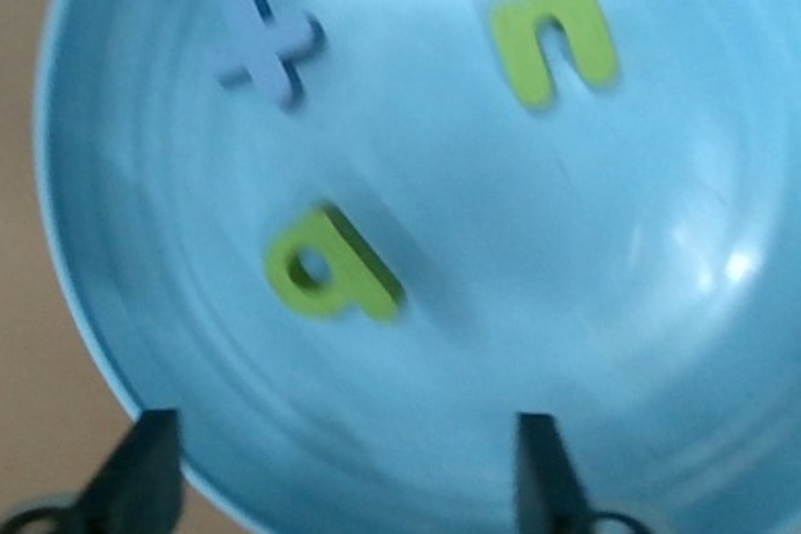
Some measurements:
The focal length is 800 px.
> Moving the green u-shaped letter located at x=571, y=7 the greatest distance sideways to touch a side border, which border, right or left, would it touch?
left
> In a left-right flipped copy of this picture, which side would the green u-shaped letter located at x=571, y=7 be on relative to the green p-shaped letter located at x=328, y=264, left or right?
left
